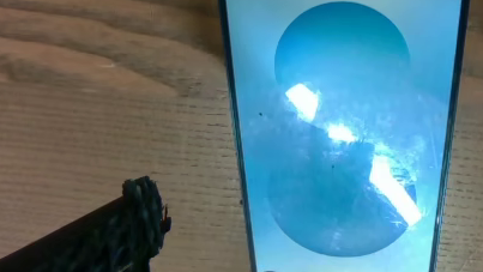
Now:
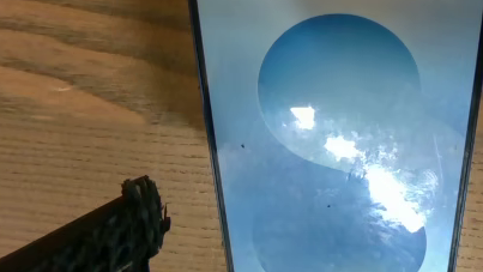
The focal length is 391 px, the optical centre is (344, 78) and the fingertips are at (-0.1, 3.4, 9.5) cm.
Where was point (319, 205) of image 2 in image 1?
[325, 166]
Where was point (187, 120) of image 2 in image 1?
[213, 93]
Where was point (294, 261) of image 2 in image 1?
[302, 216]
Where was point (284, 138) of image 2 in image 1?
[296, 107]
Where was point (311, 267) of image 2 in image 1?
[317, 221]
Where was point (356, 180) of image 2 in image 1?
[357, 144]
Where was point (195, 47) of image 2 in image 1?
[222, 29]
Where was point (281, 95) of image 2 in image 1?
[293, 70]
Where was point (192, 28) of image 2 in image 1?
[220, 13]
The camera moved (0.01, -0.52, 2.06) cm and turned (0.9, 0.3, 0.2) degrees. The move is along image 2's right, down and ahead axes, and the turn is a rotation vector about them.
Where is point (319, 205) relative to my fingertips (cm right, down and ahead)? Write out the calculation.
Same point in image 1: (325, 166)
Lens distortion: small
Without the rotation = (325, 166) rotated by (-0.9, -0.3, -0.2) degrees = (323, 173)
Parallax in y = 173 - 205 = -32 px
Pixels from centre = 173 - 78 = 95 px
Depth = (focal length * move down - pixels from centre * move ahead) / parallax = (391 * (-0.52) - 95 * 2.06) / (-32) = (-203.32 - 195.7) / (-32) = -399.02 / (-32) = 12.5 cm
Right of the camera = (x - centre x) * depth / focal length = (319 - 344) * 12.5 / 391 = -0.8 cm
Down from the camera = (y - centre y) * depth / focal length = (205 - 78) * 12.5 / 391 = 4.1 cm
Offset = (right, down, depth) - fingertips = (-0.8, 4.1, 12.5) - (-0.1, 3.4, 9.5) = (-0.7, 0.7, 3.0) cm
Between the fingers? no
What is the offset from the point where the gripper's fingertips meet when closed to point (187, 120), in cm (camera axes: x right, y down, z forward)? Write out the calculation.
Same point in image 1: (213, 93)
Lens distortion: small
Without the rotation = (213, 93) rotated by (-0.9, -0.3, -0.2) degrees = (211, 100)
Parallax in x = 211 - 187 = 24 px
Pixels from centre = 211 - 344 = -133 px
Depth = (focal length * move right - pixels from centre * move ahead) / parallax = (391 * 0.01 - (-133) * 2.06) / 24 = (3.91 - (-273.98)) / 24 = 277.89 / 24 = 11.6 cm
Right of the camera = (x - centre x) * depth / focal length = (187 - 344) * 11.6 / 391 = -4.7 cm
Down from the camera = (y - centre y) * depth / focal length = (120 - 78) * 11.6 / 391 = 1.2 cm
Offset = (right, down, depth) - fingertips = (-4.7, 1.2, 11.6) - (-0.1, 3.4, 9.5) = (-4.6, -2.2, 2.1) cm
Between the fingers? no
